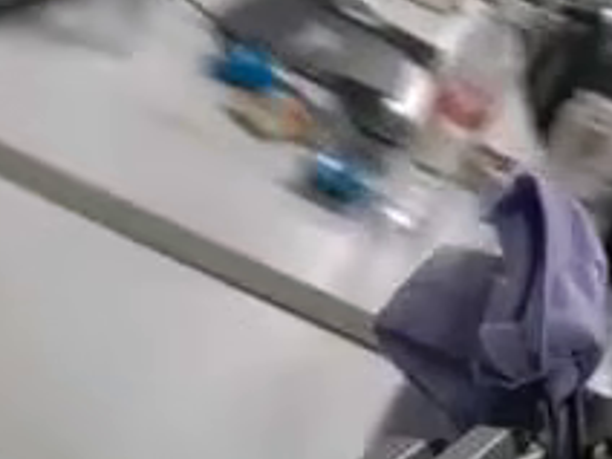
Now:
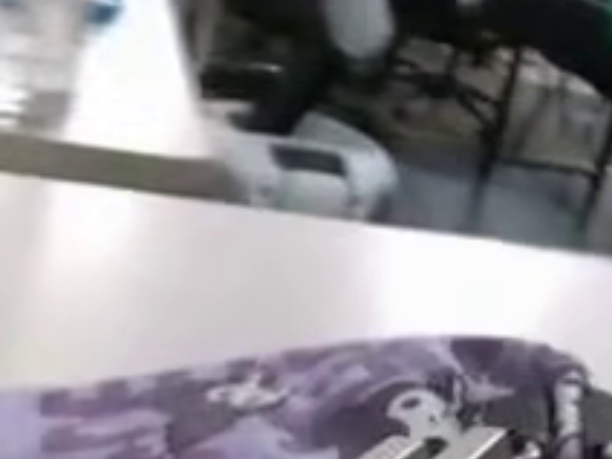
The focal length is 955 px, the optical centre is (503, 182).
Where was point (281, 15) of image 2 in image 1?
hidden
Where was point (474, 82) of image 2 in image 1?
out of view
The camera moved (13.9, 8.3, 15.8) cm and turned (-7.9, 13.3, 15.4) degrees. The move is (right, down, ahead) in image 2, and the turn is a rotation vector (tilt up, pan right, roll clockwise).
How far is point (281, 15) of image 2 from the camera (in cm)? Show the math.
Match in image 1: hidden, so can't triangulate
Estimated depth ≈ 291.3 cm
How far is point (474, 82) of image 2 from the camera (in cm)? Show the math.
Match in image 1: out of view, so can't triangulate
Estimated depth ≈ 446.1 cm
